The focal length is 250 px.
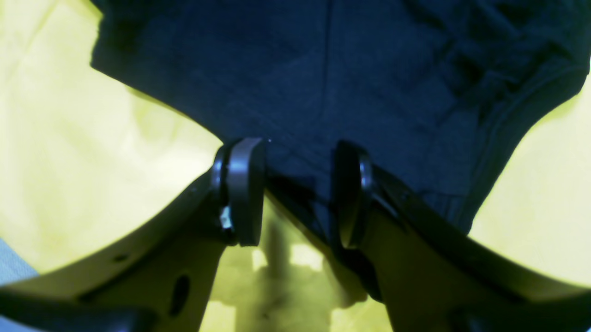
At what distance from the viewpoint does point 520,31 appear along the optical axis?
0.15 m

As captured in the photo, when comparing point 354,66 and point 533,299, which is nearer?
point 533,299

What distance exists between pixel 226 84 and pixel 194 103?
21mm

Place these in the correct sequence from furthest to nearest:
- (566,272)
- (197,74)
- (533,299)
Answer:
1. (566,272)
2. (197,74)
3. (533,299)

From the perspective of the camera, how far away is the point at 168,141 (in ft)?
0.49

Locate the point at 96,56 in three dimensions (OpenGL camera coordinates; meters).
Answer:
(-0.110, 0.061, -0.137)

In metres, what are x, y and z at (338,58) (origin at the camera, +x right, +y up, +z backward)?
(0.023, 0.059, -0.139)

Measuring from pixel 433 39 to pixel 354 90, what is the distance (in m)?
0.06

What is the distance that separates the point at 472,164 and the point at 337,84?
0.311ft

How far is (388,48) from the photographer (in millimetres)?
143

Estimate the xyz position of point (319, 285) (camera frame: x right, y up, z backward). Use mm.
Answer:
(16, -83, -175)

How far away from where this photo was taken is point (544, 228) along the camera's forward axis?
20.1 centimetres

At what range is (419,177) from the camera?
146 mm

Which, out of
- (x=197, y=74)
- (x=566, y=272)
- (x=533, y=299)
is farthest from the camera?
(x=566, y=272)

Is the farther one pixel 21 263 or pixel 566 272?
pixel 566 272

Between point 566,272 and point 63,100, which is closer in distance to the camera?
point 63,100

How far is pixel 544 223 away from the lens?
0.657 ft

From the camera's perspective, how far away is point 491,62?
0.15m

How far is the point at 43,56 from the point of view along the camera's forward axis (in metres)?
0.14

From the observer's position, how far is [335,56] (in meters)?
0.14

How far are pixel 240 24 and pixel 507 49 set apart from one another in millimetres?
158

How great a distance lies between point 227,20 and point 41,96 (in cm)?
11.1

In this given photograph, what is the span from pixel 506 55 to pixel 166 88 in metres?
0.20
